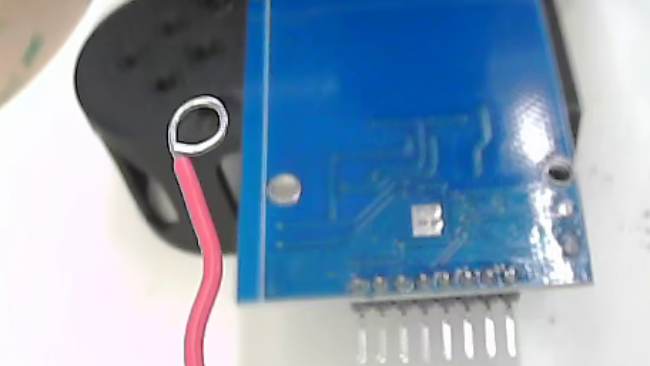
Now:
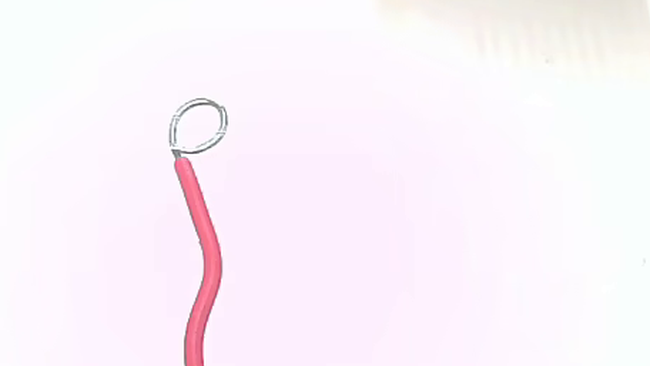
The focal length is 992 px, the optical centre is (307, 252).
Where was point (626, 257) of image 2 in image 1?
out of view
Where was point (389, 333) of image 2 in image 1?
out of view
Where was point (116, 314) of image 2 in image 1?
out of view
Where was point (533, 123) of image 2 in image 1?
out of view
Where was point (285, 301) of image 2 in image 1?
out of view
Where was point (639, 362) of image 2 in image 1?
out of view
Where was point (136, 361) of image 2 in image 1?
out of view
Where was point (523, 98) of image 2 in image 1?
out of view
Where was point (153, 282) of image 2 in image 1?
out of view
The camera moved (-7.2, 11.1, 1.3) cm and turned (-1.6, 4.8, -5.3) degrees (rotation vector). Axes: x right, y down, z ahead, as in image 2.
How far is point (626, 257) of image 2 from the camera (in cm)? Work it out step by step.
In image 1: out of view, so can't triangulate
Depth by eye ≈ 25.3 cm
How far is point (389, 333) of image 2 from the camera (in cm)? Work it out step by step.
In image 1: out of view, so can't triangulate
Depth by eye ≈ 24.6 cm
